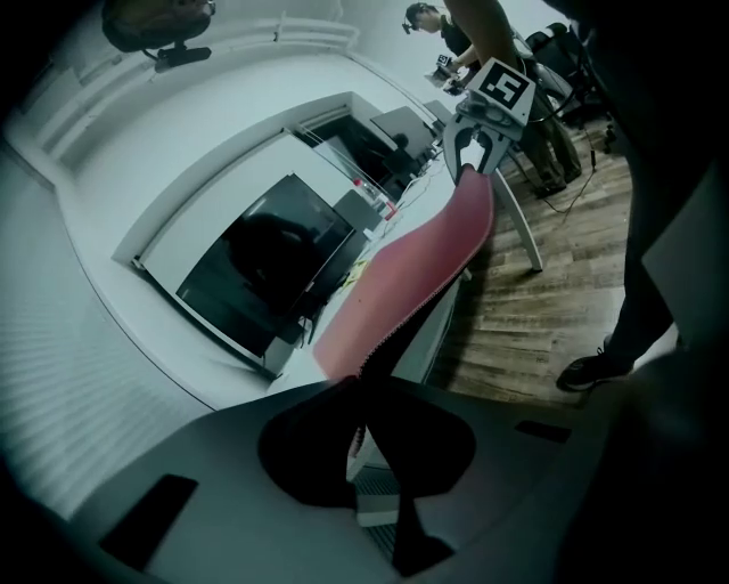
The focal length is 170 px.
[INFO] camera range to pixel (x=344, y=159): 1.222 metres
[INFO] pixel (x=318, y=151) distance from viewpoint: 1.117 metres
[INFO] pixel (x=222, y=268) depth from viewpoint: 0.466 metres
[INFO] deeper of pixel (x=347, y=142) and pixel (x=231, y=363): Pixel (x=347, y=142)
